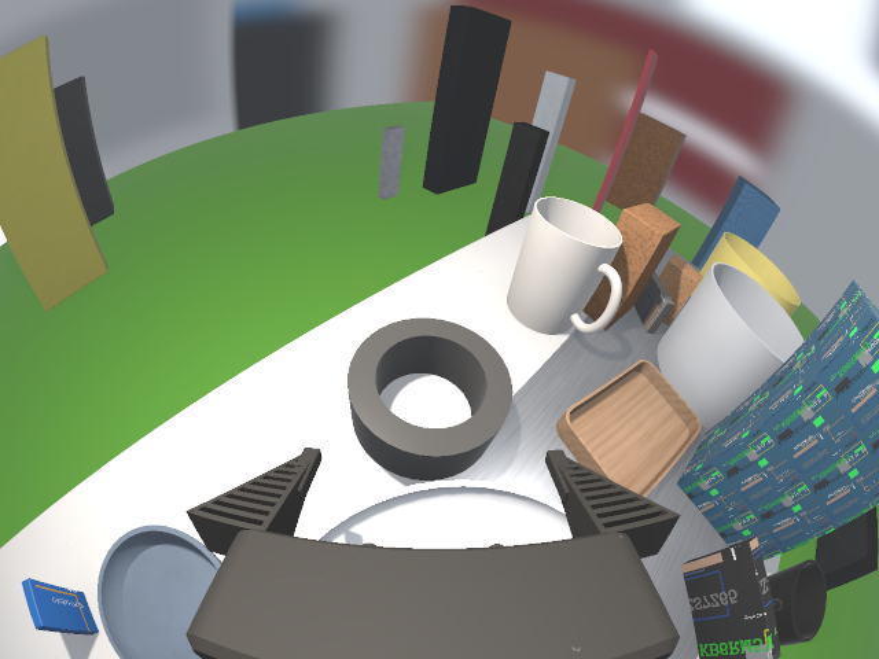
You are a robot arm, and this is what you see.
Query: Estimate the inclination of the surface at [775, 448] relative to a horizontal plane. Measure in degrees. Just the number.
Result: 90
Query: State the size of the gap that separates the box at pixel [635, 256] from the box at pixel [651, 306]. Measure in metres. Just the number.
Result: 0.008
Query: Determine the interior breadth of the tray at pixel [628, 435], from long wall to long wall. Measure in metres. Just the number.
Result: 0.094
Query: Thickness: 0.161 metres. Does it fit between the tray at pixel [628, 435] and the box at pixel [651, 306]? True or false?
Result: False.
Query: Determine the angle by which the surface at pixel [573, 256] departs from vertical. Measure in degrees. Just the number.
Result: 1
